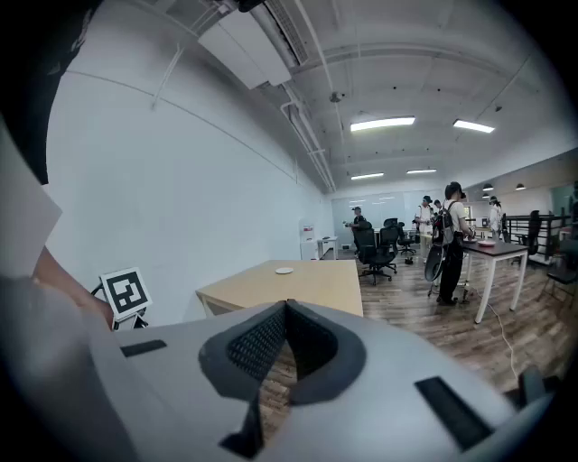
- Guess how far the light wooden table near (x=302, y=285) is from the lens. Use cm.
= 81.0
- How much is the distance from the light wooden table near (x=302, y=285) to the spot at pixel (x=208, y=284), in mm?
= 678
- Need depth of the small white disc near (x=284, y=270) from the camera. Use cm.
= 113.2
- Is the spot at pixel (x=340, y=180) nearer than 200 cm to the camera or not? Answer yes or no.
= no
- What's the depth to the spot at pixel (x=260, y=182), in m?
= 1.546
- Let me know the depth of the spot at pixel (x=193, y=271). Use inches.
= 31.2
